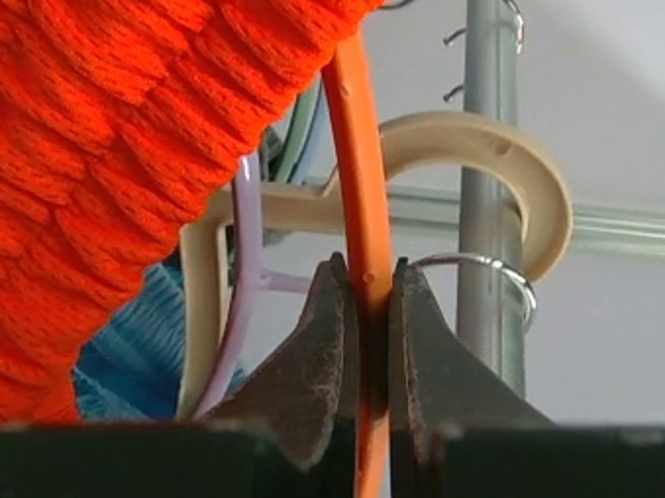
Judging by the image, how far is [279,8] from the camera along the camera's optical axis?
105 mm

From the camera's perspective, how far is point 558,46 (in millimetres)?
557

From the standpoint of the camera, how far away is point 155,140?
11.6 centimetres

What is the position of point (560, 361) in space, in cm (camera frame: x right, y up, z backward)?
(17.1, -8.4, -57.3)

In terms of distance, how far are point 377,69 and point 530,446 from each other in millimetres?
580

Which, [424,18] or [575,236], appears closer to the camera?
[424,18]

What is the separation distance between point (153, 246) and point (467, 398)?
58 millimetres

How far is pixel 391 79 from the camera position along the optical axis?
59.8 cm

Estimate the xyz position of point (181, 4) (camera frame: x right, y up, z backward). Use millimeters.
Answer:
(-21, 34, -107)

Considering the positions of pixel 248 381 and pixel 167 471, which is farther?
pixel 248 381

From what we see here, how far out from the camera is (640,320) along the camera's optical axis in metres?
0.605

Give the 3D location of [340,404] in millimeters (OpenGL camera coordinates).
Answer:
(1, -17, -87)

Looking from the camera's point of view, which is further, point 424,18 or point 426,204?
point 426,204

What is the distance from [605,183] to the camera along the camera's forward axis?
64.2 cm

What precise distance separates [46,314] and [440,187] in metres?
0.546

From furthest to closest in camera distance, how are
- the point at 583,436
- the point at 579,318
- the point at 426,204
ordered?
the point at 426,204 → the point at 579,318 → the point at 583,436

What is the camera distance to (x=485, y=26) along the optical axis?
286 millimetres

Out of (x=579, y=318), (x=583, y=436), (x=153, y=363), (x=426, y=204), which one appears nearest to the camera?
(x=583, y=436)

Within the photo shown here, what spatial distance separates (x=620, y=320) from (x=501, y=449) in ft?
2.013

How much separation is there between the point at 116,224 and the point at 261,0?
41 mm

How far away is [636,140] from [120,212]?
1.864 feet

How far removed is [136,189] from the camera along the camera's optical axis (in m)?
0.117

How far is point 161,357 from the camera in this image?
32.1 centimetres
